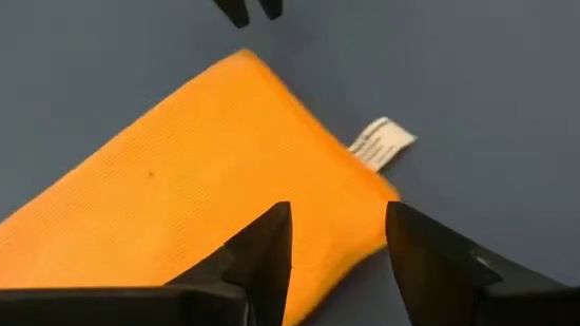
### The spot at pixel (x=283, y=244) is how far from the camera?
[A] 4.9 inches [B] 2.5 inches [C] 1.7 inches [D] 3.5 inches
D

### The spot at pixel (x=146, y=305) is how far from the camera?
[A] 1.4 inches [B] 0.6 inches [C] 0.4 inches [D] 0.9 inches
A

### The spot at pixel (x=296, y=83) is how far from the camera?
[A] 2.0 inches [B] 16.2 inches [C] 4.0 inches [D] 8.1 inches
D

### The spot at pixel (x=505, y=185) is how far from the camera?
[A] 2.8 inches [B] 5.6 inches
B

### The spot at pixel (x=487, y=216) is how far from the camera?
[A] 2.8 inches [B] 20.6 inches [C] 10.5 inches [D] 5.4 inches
D

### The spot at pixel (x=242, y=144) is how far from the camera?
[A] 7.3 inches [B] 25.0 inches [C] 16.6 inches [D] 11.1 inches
A

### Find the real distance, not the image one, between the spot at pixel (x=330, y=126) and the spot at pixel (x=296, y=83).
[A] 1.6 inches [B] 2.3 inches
A

